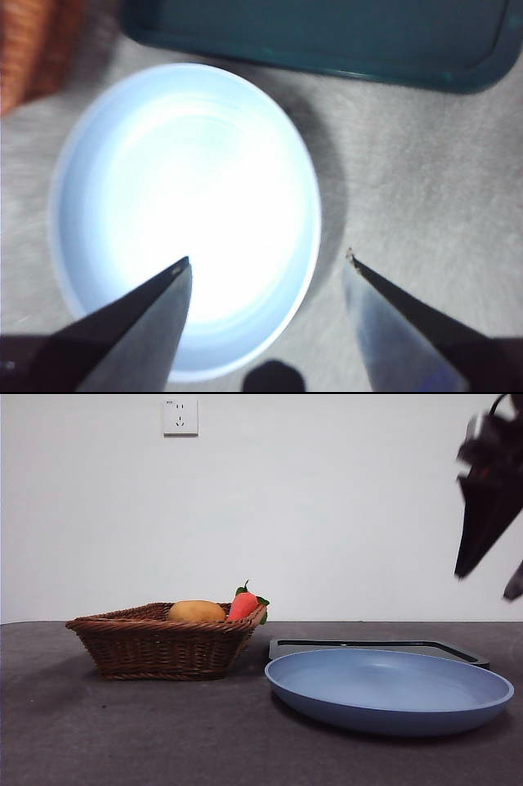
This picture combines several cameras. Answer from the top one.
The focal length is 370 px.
Guess how far the point at column 456, row 334 is from the lens. Report lengths in meters.
0.081 meters
How far is the blue plate at column 184, row 205 from where the picture was taken in meters?
0.264 meters
How far from the camera would you say the point at column 242, row 50 is in meters?
0.250 meters
Next, the distance between the point at column 339, row 162 and the blue plate at column 184, row 205. Report lengths in meters.
0.114 meters
What's the distance to the point at column 365, row 138 from the camera position in meters?
0.224 meters
If I'm looking through this camera, how far away is the point at column 477, row 227 in meters?
0.203 meters
What's the camera's distance to the point at column 487, row 92 in meters?
0.203 meters
